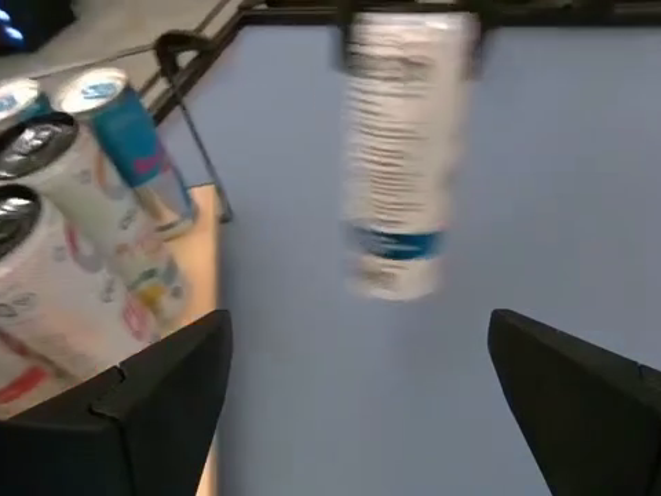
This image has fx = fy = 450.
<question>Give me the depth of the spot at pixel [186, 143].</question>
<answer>56.2 centimeters</answer>
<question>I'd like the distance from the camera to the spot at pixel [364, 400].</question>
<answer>33.1 centimeters</answer>
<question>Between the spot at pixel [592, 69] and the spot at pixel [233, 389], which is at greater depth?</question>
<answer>the spot at pixel [592, 69]</answer>
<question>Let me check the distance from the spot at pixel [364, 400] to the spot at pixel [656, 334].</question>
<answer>22.1 centimeters</answer>
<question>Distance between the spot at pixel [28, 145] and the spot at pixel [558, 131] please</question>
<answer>48.5 centimeters</answer>
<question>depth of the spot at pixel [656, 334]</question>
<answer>33.1 centimeters</answer>
